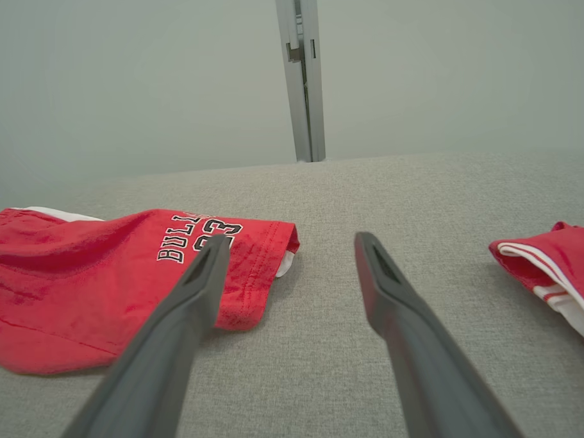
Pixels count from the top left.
What's the camera depth reading for pixel (94,355) in cm?
Answer: Pixel (94,355) sits about 21.1 cm away.
Which one is less deep in the scene, pixel (304,18) or pixel (102,210)?
Answer: Looks like pixel (102,210).
What distance is pixel (429,335) from the camera at in cm?
Answer: About 7.2 cm from the camera.
pixel (433,380) or pixel (512,199) nearer to camera
Answer: Pixel (433,380).
